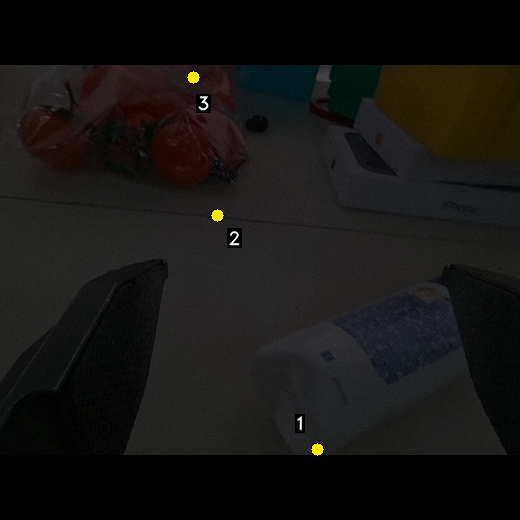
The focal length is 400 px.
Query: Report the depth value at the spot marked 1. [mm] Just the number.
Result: 142
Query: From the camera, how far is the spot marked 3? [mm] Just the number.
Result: 357
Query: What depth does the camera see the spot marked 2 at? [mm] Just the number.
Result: 264
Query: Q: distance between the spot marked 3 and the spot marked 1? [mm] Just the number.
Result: 324
